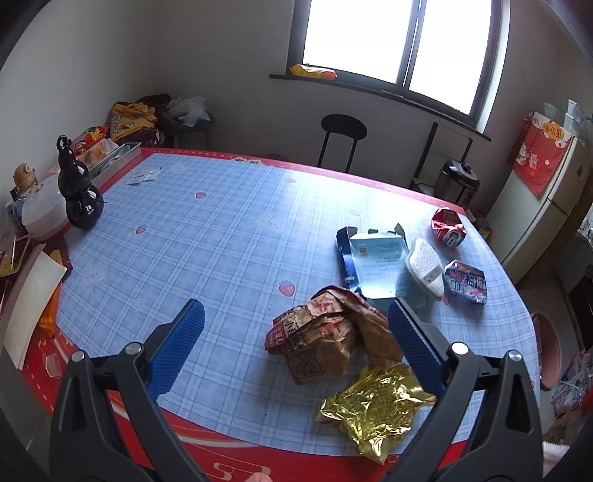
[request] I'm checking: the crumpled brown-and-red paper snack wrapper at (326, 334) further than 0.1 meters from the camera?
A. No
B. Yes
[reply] B
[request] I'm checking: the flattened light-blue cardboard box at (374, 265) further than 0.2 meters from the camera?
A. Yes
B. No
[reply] A
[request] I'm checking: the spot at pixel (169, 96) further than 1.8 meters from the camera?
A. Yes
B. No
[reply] B
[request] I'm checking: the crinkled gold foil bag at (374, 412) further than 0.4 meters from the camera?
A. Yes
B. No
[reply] B
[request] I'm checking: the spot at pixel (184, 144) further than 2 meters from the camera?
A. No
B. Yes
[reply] A
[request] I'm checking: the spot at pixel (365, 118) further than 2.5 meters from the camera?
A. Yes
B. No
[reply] B
